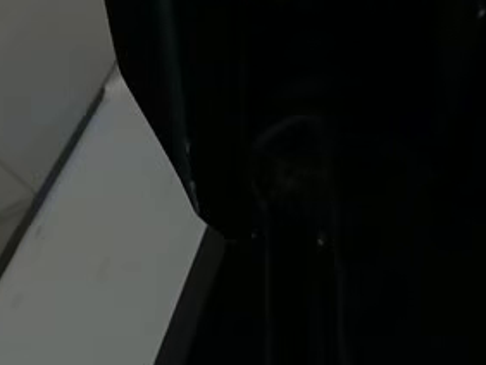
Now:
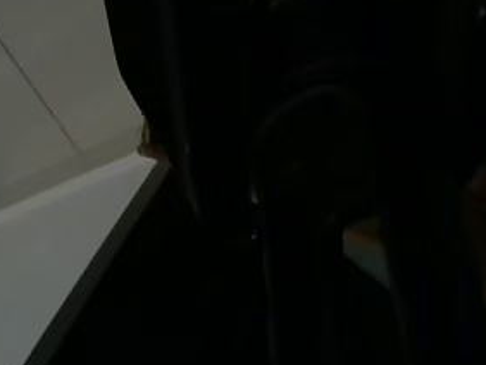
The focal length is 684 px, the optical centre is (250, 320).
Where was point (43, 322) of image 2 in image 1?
hidden
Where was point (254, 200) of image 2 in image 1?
on the gripper
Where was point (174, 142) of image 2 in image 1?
on the gripper
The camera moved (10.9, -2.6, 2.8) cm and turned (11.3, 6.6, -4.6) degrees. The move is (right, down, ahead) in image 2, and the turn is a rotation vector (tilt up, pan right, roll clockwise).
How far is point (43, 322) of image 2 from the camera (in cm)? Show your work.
In image 1: hidden, so can't triangulate
Depth ≈ 52.8 cm
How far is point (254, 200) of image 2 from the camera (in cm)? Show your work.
In image 1: it moves with the camera, so can't triangulate
Depth ≈ 8.3 cm
